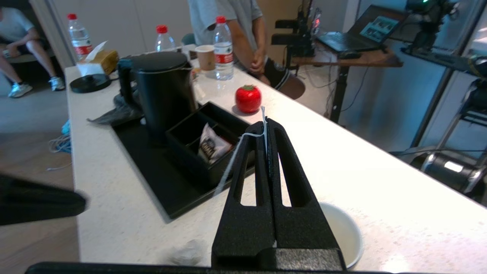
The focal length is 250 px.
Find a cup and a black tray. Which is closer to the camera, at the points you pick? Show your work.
Cup: at (205, 50), depth ≈ 90.0 cm
Black tray: at (180, 192), depth ≈ 46.0 cm
Depths: 46.0 < 90.0
Answer: black tray
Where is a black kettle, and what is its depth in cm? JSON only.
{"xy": [159, 69], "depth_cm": 47.8}
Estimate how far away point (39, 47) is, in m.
2.676
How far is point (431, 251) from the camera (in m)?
0.358
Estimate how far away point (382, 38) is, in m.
1.242
